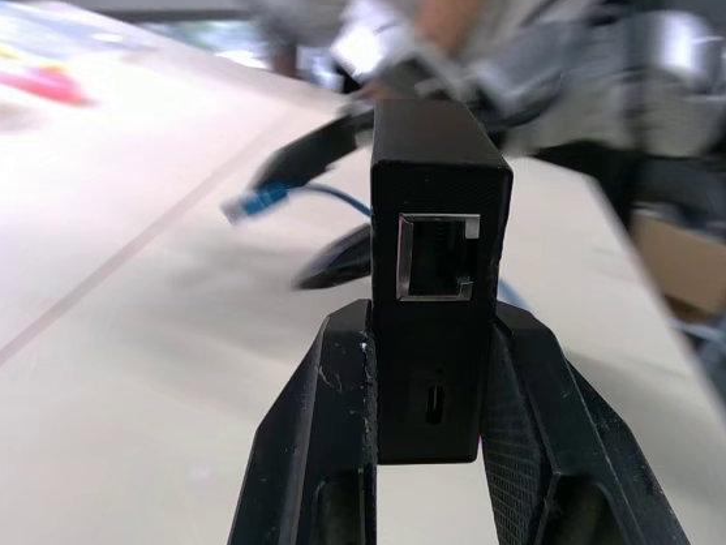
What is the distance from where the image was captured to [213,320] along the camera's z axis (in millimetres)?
259

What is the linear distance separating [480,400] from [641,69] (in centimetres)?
24.8

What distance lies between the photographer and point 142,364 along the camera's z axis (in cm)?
22.6

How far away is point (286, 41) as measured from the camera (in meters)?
0.902

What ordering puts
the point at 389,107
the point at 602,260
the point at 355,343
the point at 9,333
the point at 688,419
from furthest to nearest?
the point at 602,260
the point at 688,419
the point at 9,333
the point at 389,107
the point at 355,343

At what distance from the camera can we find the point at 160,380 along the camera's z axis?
221 millimetres

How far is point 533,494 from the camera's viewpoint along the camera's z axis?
61 mm

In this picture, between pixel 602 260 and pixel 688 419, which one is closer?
pixel 688 419

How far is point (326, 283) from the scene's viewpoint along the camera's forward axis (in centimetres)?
24.4

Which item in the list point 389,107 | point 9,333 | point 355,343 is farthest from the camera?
point 9,333

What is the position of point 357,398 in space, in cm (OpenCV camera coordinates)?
(-0.1, 1.6, 6.6)

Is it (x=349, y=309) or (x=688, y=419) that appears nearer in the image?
(x=349, y=309)

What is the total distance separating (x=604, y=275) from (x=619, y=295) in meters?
0.027

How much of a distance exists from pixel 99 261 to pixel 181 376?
9.5cm

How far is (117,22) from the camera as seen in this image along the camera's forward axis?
668 millimetres

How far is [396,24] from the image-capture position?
0.833 ft

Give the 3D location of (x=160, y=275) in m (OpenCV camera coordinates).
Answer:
(-0.109, 0.002, 0.278)

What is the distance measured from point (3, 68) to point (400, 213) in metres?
0.502

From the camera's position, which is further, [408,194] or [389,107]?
[389,107]

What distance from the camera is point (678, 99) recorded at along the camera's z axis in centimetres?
26.2

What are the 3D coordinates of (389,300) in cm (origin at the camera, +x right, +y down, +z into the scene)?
(0.4, 0.5, 8.4)

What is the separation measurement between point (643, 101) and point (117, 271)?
29.2 centimetres

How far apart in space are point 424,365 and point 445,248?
0.020 metres
